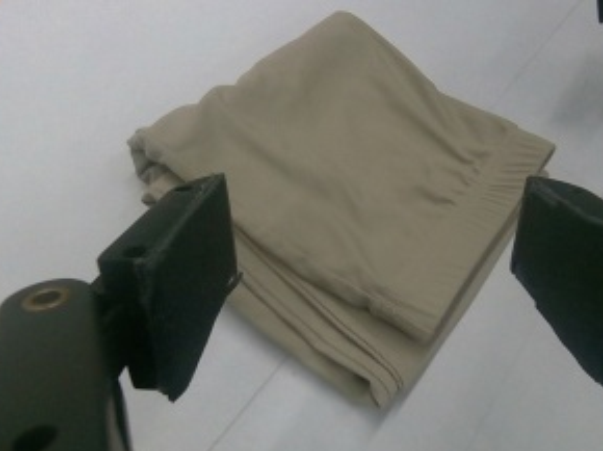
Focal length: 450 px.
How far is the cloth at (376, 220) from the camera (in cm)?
23.6
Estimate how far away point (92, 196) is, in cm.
24.1
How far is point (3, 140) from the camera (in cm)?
24.9
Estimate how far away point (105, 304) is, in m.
0.08
